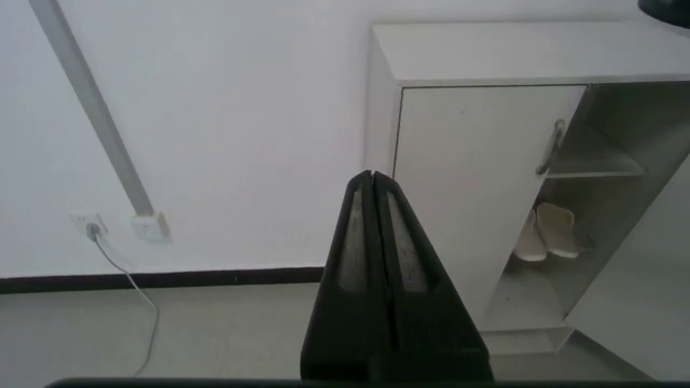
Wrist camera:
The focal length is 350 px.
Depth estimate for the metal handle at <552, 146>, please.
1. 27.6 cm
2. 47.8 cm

2. 47.8 cm

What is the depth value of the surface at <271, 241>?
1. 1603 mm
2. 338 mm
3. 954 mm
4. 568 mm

3. 954 mm

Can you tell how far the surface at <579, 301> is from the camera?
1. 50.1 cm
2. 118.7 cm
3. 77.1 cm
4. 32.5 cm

3. 77.1 cm

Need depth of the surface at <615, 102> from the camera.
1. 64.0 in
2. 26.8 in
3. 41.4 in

2. 26.8 in

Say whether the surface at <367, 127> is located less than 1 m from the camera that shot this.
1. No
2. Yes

2. Yes

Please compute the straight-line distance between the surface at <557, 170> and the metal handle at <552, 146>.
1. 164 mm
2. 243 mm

1. 164 mm

